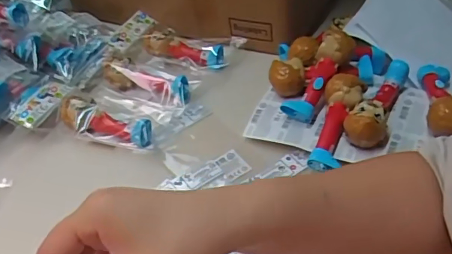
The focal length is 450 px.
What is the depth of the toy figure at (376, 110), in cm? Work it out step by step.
Endpoints: (394, 60), (362, 148)
True span ≈ 10.8 cm
Span in pixels = √((394 - 362)² + (148 - 60)²) = 94 px
Distance from the camera = focal length · true span / span in pixels = 450 · 10.8 / 94 = 51.7 cm
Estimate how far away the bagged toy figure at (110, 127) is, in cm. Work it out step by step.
Endpoints: (59, 109), (151, 140)
True span ≈ 12.3 cm
Span in pixels = √((151 - 59)² + (140 - 109)²) = 97 px
Distance from the camera = focal length · true span / span in pixels = 450 · 12.3 / 97 = 57.1 cm
